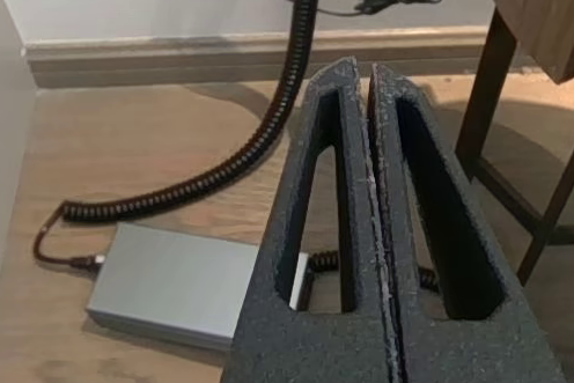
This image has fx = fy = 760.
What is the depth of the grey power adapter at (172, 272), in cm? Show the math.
Physical size ~ 10.2 cm
Endpoints: (159, 338), (181, 233)
Apparent size = sqrt((181 - 159)**2 + (338 - 233)**2) = 107 px
Distance from the camera = focal length * physical size / apparent size = 760 * 10.2 / 107 = 72.4 cm
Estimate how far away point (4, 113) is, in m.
0.82
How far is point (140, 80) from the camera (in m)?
0.94
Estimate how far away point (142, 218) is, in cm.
83.6
